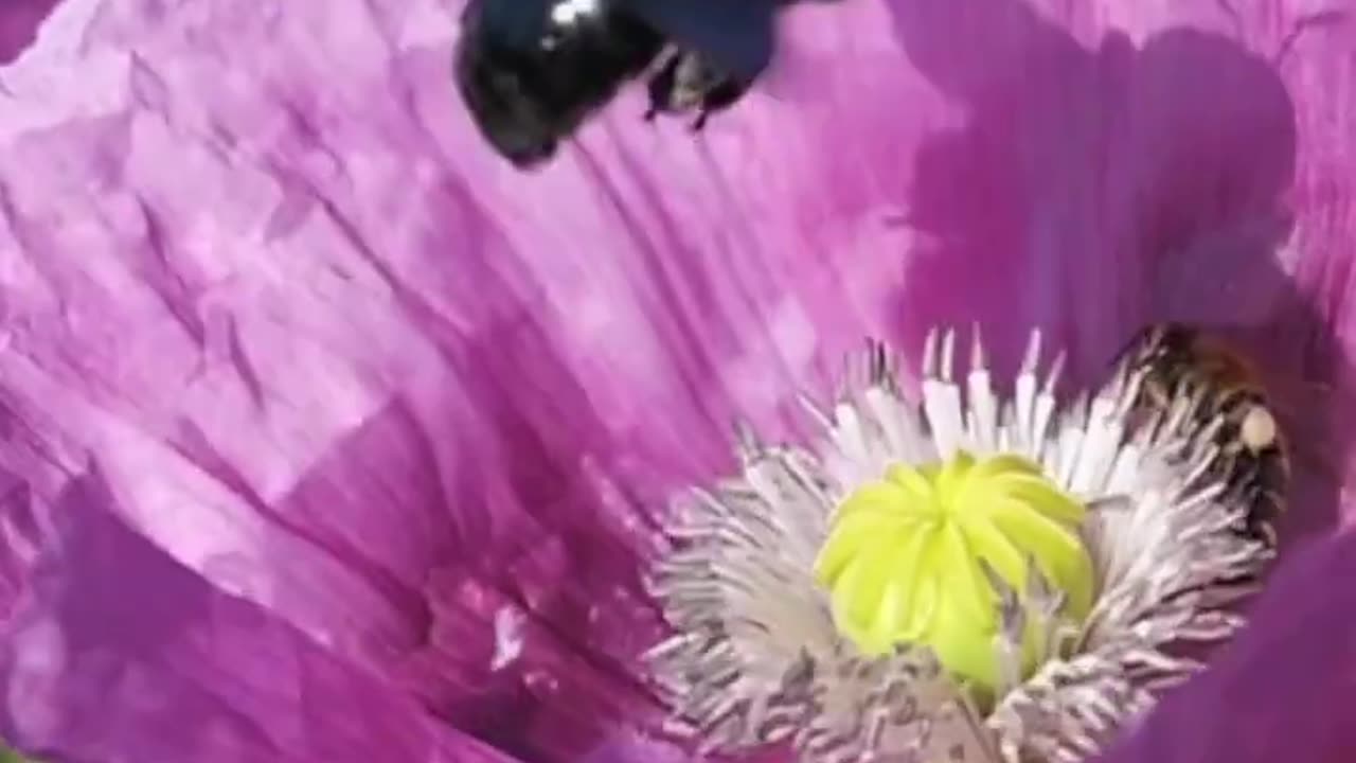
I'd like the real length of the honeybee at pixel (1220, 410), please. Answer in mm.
That's around 12 mm.
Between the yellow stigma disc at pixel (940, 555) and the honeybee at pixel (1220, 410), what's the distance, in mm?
roughly 18 mm
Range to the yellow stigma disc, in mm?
Somewhere near 300 mm.
